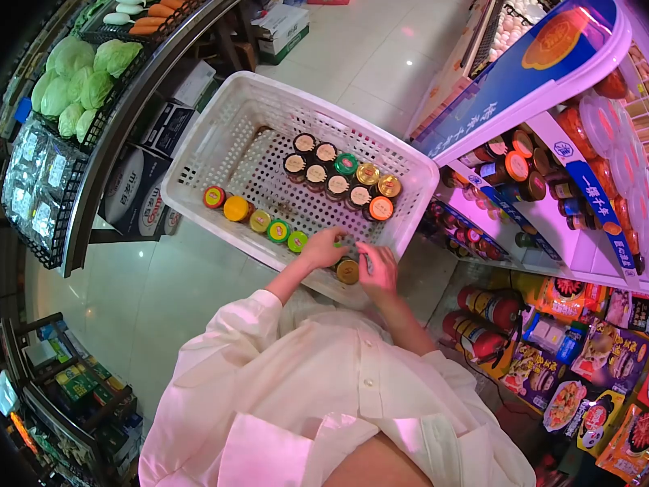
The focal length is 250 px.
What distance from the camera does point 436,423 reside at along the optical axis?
0.476 feet

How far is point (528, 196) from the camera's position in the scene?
41.3 centimetres

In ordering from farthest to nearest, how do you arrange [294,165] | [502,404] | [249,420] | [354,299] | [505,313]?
[502,404] > [505,313] > [294,165] > [354,299] > [249,420]

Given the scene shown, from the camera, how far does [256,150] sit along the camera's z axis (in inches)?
30.97

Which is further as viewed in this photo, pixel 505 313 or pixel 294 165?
pixel 505 313

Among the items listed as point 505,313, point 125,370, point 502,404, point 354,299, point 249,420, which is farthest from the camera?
point 125,370

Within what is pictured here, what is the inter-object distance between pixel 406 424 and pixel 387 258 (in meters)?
0.334

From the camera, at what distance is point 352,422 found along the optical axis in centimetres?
15.7

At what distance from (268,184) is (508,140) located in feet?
2.301

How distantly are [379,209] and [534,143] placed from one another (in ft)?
1.491

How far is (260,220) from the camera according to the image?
0.708 m

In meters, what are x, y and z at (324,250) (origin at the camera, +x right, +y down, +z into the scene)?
(0.000, 0.012, 0.446)

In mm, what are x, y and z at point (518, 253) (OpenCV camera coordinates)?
(793, 32, 795)

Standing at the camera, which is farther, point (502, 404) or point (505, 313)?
point (502, 404)

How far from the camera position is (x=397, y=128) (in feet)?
4.074

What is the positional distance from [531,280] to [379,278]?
0.912m

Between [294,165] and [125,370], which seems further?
[125,370]

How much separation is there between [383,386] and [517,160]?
19.32 inches

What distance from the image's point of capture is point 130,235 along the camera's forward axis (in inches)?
33.10

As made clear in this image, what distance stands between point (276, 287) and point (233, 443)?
27.6 cm

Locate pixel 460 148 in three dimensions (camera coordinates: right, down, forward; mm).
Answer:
(274, -198, 429)

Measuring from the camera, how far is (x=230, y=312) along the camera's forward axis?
13.62 inches

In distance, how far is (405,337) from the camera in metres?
0.427
